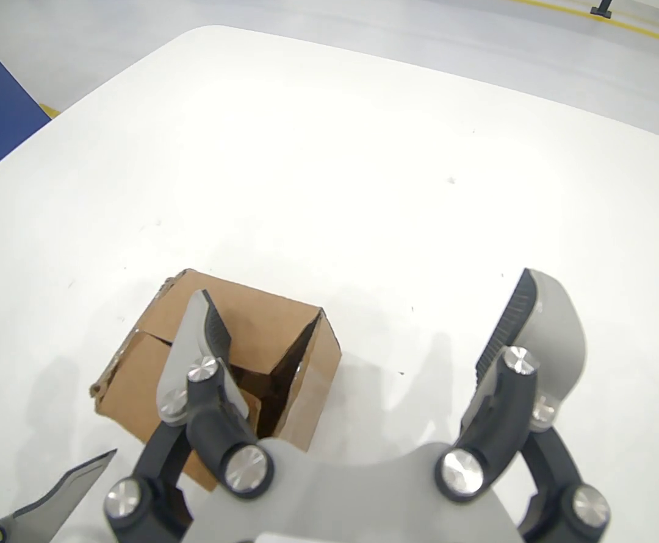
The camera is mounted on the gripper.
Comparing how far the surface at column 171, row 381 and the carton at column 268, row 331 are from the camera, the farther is the carton at column 268, row 331.
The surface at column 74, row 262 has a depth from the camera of 10.6 in.
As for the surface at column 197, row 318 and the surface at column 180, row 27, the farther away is the surface at column 180, row 27.
